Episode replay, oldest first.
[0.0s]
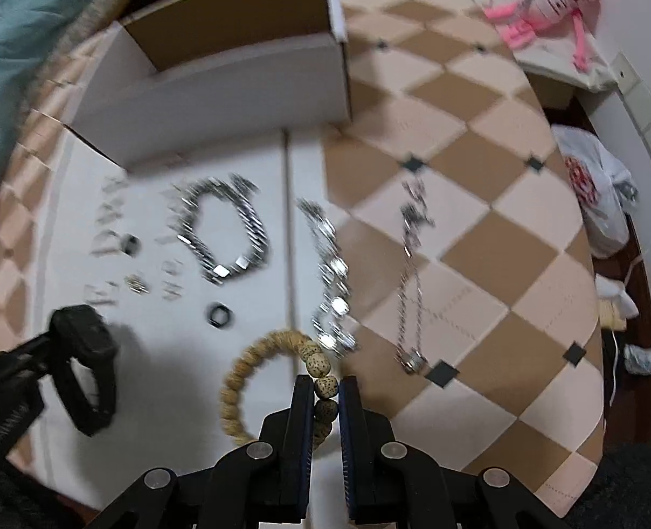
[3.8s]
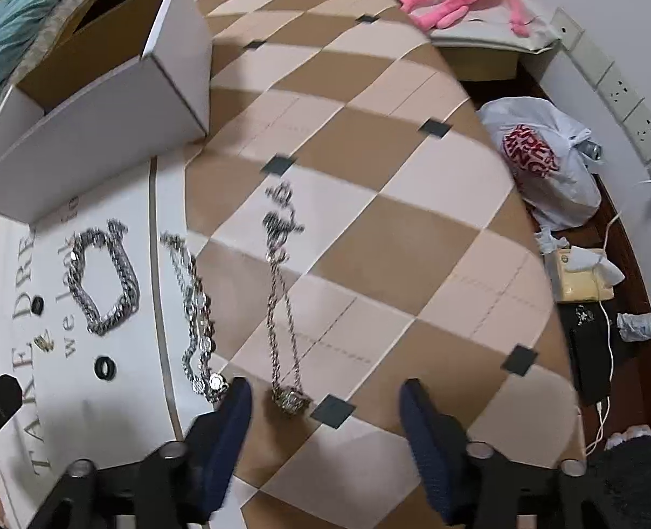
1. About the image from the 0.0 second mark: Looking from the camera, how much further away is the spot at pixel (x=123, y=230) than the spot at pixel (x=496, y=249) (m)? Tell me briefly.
The spot at pixel (x=123, y=230) is 0.035 m farther back.
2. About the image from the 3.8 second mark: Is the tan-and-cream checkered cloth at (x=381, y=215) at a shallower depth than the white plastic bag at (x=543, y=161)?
yes
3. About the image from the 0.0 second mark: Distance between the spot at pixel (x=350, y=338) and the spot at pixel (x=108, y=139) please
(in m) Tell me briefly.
About 0.211 m apart.
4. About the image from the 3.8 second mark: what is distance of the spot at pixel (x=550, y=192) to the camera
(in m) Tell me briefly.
Approximately 0.481 m.
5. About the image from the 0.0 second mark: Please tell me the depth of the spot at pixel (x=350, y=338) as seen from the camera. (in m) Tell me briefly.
I'd say 0.168 m.
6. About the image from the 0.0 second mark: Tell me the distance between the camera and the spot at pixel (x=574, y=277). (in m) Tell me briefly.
The camera is 0.159 m from the spot at pixel (x=574, y=277).
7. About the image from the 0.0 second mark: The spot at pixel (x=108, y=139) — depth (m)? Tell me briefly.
0.187 m, roughly.
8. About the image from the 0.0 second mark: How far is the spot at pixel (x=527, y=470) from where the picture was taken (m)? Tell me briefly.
The camera is 0.135 m from the spot at pixel (x=527, y=470).
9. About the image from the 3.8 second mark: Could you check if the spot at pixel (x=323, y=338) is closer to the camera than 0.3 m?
yes
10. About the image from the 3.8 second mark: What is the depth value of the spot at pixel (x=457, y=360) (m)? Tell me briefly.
Its depth is about 0.127 m.
